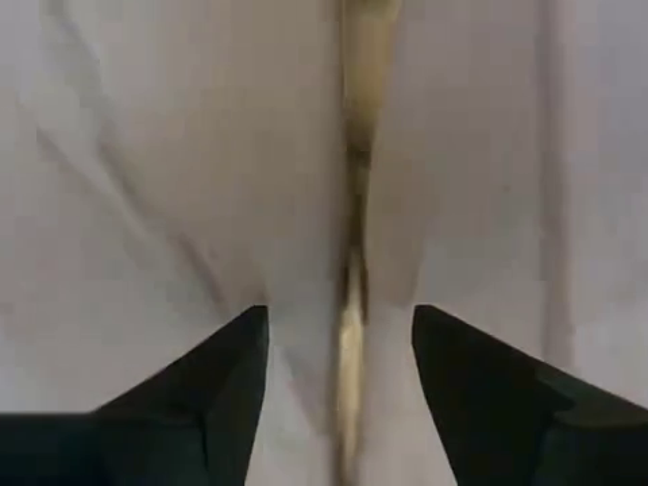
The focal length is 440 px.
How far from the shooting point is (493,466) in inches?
2.85

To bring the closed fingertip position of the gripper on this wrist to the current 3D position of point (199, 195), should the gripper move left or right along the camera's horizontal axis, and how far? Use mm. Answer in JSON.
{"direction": "left", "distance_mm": 32}

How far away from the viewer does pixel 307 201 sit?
101mm

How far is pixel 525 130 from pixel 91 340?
11.8 cm

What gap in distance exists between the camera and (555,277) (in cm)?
12.2

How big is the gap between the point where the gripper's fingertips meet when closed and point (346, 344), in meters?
0.016

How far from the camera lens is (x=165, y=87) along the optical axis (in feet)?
0.282

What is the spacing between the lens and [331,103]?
0.303 ft

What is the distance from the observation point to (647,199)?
11.5cm

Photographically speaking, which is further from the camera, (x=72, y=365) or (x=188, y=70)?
(x=72, y=365)

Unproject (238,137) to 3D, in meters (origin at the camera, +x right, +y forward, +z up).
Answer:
(-0.018, 0.093, 0.023)

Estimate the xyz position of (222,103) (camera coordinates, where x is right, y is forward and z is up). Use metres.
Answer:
(-0.021, 0.089, 0.029)

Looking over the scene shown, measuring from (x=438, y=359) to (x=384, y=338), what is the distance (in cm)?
3.3

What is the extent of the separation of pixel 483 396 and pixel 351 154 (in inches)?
2.17

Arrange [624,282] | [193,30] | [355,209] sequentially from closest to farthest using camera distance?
1. [193,30]
2. [355,209]
3. [624,282]

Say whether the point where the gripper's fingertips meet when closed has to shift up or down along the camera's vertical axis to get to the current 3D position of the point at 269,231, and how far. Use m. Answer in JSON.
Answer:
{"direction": "up", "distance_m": 0.022}

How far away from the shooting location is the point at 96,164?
0.090m

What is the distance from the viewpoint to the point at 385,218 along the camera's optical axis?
0.106 metres

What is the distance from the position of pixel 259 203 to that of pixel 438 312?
48 millimetres

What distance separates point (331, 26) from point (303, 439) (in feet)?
0.380

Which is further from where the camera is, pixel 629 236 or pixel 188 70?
pixel 629 236

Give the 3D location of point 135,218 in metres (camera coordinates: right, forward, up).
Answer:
(-0.043, 0.097, 0.006)

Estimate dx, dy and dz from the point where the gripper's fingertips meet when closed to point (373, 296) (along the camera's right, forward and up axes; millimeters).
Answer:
(9, 7, 5)

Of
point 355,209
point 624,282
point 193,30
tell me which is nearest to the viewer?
point 193,30

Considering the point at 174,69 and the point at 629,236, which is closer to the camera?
the point at 174,69

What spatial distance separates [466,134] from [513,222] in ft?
0.090

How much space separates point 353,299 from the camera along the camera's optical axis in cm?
11.6
